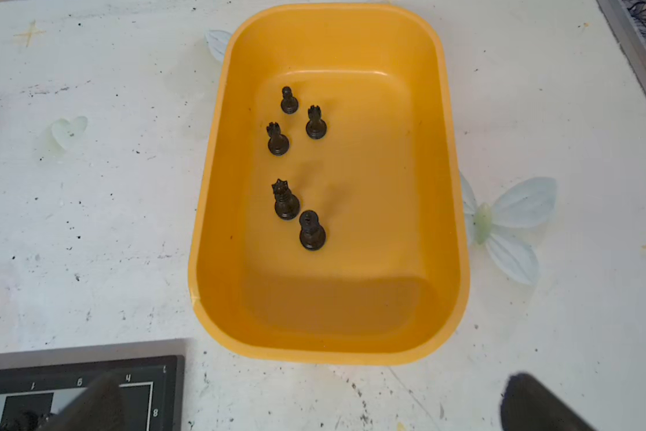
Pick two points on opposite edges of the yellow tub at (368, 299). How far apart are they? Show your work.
Actual size ≈ 24.5 cm
Edges: (326, 362), (336, 4)
Size in the image = √((336 − 326)² + (362 − 4)²) = 358 px
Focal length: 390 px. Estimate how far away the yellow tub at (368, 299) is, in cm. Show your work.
Distance = focal length × actual size / size in the image = 390 × 24.5 / 358 = 26.7 cm
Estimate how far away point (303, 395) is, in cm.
25.8
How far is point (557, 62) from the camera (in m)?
0.358
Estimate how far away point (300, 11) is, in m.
0.315
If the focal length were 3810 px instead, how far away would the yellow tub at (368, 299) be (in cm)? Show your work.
Distance = focal length × actual size / size in the image = 3810 × 24.5 / 358 = 260.7 cm
